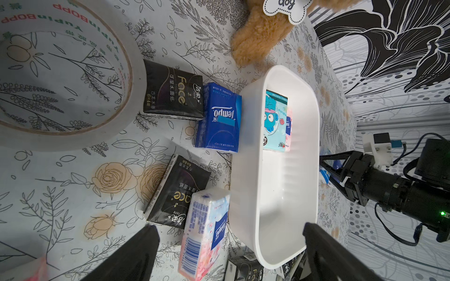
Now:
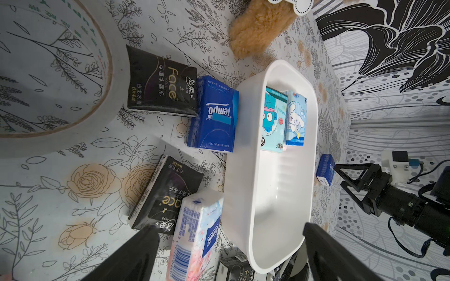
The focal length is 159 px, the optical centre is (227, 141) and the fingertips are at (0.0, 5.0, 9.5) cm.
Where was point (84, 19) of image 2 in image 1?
[109, 39]
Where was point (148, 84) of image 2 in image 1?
[160, 91]
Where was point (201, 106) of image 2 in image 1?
[207, 110]
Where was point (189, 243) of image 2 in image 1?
[199, 234]
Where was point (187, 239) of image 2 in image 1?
[197, 231]
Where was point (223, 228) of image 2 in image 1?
[231, 227]
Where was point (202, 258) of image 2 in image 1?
[211, 251]
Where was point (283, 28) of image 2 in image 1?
[281, 36]
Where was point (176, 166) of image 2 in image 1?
[186, 164]
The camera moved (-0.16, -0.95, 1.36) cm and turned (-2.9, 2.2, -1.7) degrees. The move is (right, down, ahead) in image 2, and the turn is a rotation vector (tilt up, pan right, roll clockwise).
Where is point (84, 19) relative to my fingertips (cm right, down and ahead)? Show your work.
Same point in image 1: (109, 39)
Lens distortion: small
Corrected for the turn = (109, 39) rotated by (2.9, -2.2, 1.7) degrees = (98, 20)
Parallax in x = 98 − 84 = 14 px
Pixels from centre = 98 − 227 = -129 px
Depth = (focal length × move right − pixels from centre × move ahead) ÷ parallax = (159 × (-0.16) − (-129) × 1.36) ÷ 14 = (-25.44 − (-175.44)) ÷ 14 = 150 ÷ 14 = 10.7 cm
Right of the camera ≈ -9.7 cm
Down from the camera ≈ -7.7 cm
Offset = (right, down, depth) − fingertips = (-9.7, -7.7, 10.7) − (0.0, 5.0, 9.5) = (-9.7, -12.7, 1.2) cm
Between the fingers? no
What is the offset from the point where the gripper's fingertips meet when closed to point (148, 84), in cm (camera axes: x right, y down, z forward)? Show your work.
Same point in image 1: (160, 91)
Lens distortion: small
Corrected for the turn = (160, 91) rotated by (2.9, -2.2, 1.7) degrees = (153, 79)
Parallax in x = 153 − 148 = 5 px, too small to triangulate
Depth by eye ≈ 13.2 cm
Right of the camera ≈ -6.6 cm
Down from the camera ≈ -4.4 cm
Offset = (right, down, depth) − fingertips = (-6.6, -4.4, 13.2) − (0.0, 5.0, 9.5) = (-6.6, -9.4, 3.7) cm
Between the fingers? no
